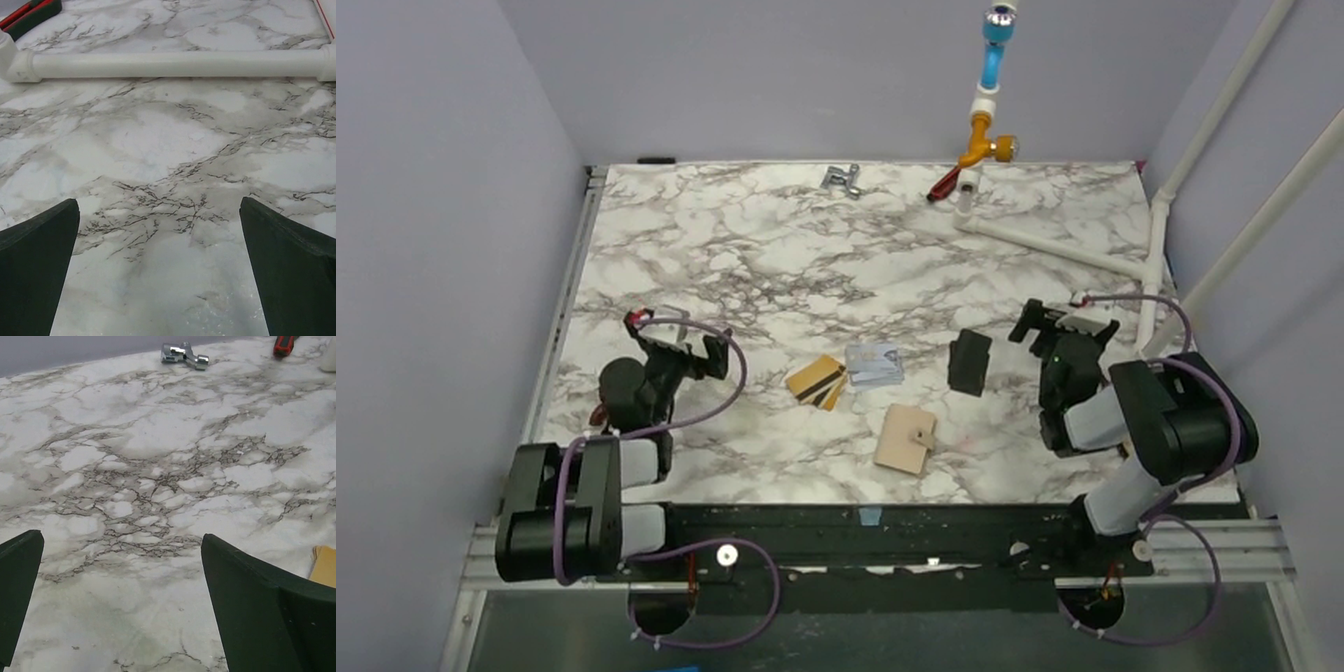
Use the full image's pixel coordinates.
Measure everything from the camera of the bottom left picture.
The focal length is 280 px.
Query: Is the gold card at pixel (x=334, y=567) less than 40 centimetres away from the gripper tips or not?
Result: Yes.
